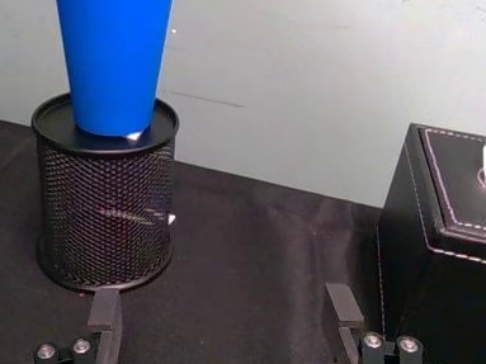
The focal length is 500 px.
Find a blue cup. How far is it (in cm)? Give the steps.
Position in the image: (112, 10)
Endpoints: (65, 52), (161, 52)
Size in the image = 161 − 65 = 96 px
True size ≈ 4.9 cm
Depth = focal length × true size ÷ size in the image = 500 × 4.9 ÷ 96 = 25.5 cm
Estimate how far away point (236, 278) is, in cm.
31.8
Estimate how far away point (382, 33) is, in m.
0.594
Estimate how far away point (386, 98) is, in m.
0.624
